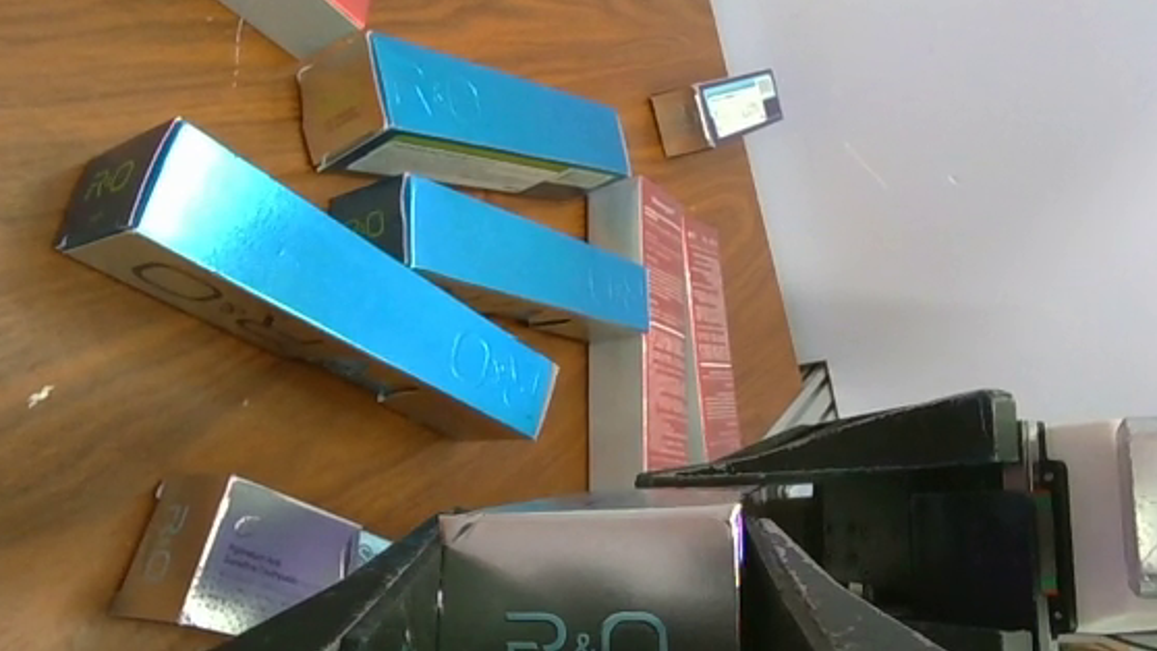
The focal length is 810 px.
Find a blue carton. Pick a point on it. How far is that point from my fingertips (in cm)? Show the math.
Where the fingertips would meet: at (603, 526), depth ≈ 14.8 cm
Blue carton: at (171, 214), depth ≈ 23.7 cm
Forward = object depth - fingertip depth = 23.7 - 14.8 = 8.9 cm
Right of the fingertips ≈ -13.3 cm
Down from the fingertips ≈ -7.7 cm
Straight-line distance = sqrt(forward^2 + right^2 + down^2) = sqrt(8.9^2 + (-13.3)^2 + (-7.7)^2) = 17.8 cm
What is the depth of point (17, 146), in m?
0.246
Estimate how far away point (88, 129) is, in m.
0.265
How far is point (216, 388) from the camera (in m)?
0.293
